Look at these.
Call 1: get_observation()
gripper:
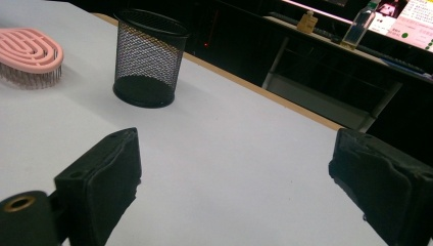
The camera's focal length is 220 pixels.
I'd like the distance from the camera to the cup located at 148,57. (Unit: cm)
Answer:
Approx. 25.0cm
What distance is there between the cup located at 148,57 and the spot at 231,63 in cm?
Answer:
Approx. 163.5cm
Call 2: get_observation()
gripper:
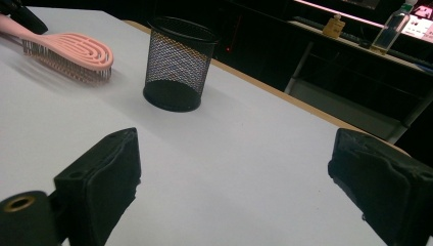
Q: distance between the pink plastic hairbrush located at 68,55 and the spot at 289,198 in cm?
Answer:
Approx. 30.3cm
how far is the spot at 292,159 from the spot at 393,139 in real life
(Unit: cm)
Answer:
Approx. 155.2cm
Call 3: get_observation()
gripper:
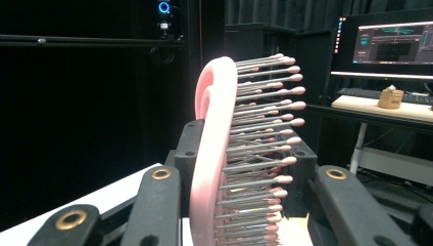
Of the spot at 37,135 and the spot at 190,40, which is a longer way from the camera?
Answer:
The spot at 190,40
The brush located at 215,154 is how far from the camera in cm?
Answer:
Approx. 7.1cm
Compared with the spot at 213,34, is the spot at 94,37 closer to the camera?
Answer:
Yep
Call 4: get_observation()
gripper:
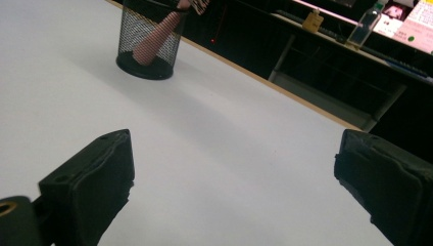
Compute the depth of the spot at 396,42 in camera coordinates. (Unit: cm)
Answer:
Approx. 127.9cm
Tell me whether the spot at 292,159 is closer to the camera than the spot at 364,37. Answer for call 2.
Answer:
Yep
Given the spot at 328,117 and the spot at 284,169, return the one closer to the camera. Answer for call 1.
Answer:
The spot at 284,169
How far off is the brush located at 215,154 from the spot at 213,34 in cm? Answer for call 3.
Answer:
Approx. 151.0cm
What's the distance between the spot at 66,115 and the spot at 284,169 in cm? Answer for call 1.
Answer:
Approx. 24.8cm
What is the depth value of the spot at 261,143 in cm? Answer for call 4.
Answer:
Approx. 27.3cm
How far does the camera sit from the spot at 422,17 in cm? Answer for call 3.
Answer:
Approx. 111.2cm
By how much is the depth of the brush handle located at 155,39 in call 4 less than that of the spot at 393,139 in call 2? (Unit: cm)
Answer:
114.1cm
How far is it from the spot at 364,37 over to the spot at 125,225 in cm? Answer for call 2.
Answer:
Approx. 162.3cm
